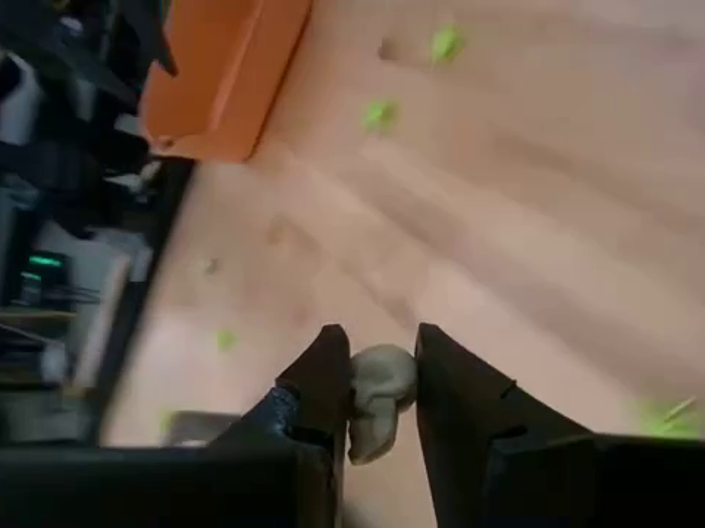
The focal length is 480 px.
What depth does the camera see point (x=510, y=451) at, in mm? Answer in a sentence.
It's 56 mm away.
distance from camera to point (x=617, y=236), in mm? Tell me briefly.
Estimated at 211 mm.
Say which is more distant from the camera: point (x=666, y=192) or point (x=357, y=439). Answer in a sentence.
Point (x=666, y=192) is deeper.
